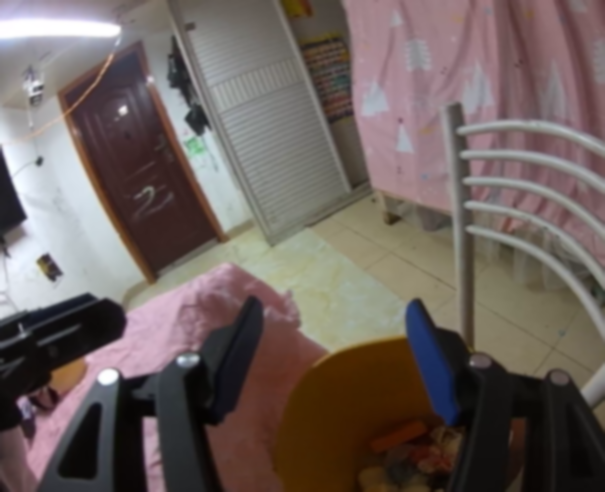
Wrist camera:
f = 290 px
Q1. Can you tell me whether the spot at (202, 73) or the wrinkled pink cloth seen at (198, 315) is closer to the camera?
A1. the wrinkled pink cloth seen at (198, 315)

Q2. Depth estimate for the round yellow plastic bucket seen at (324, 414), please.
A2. around 0.32 meters

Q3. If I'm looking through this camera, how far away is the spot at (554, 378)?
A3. around 0.05 meters

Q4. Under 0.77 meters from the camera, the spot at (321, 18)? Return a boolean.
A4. false

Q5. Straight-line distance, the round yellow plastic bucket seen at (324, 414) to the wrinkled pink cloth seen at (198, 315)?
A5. around 0.20 meters

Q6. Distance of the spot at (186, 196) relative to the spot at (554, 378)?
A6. around 2.67 meters

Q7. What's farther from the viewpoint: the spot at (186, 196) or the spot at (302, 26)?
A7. the spot at (186, 196)

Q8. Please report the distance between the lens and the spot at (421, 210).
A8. around 1.49 meters

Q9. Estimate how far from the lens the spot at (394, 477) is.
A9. around 0.30 meters

